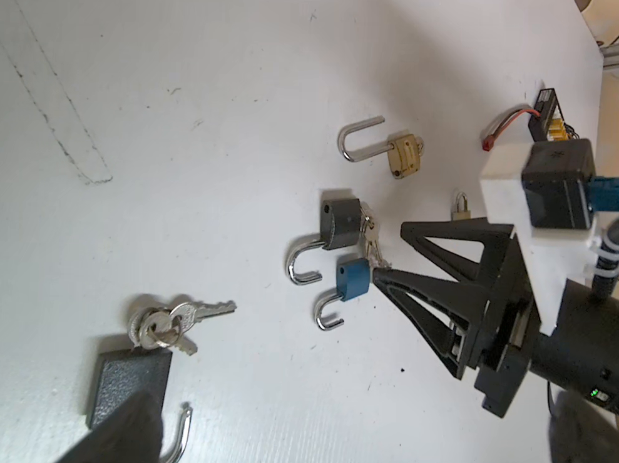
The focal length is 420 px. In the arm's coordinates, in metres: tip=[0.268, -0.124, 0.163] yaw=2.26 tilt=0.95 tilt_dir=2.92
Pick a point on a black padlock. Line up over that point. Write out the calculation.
Black padlock: at (340, 210)
Where the gripper would land: (112, 306)
Offset right in the image ≈ 0.133 m
Offset up in the image ≈ 0.041 m
Image right, in the arm's axes = (cos(yaw), sin(yaw)) = (cos(2.26), sin(2.26)) = (-0.636, 0.772)
Image up, in the arm's axes = (-sin(yaw), cos(yaw)) = (-0.772, -0.636)
Move = offset right × image right + offset up × image up = 0.133 × (-0.636, 0.772) + 0.041 × (-0.772, -0.636) = (-0.116, 0.077) m
Goal = tip + move = (0.268, -0.124) + (-0.116, 0.077) = (0.152, -0.047) m
Distance to move = √((-0.116)² + 0.077²) = 0.139 m
Already lined up (within 0.02 m)? 0.139 ≥ 0.02, so no
